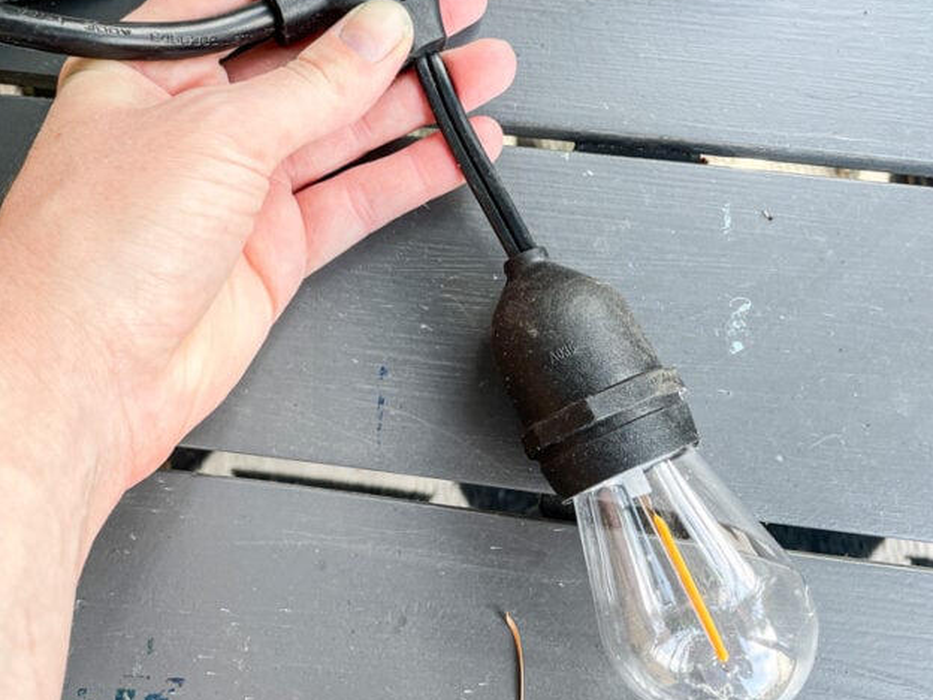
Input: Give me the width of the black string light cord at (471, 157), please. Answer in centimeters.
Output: about 0.8 cm
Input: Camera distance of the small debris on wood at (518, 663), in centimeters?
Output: about 41.9 cm
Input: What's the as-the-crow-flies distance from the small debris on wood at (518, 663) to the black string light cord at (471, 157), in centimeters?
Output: about 14.0 cm
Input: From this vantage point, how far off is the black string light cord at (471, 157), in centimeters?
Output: about 40.9 cm
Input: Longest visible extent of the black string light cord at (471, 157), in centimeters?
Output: about 5.9 cm
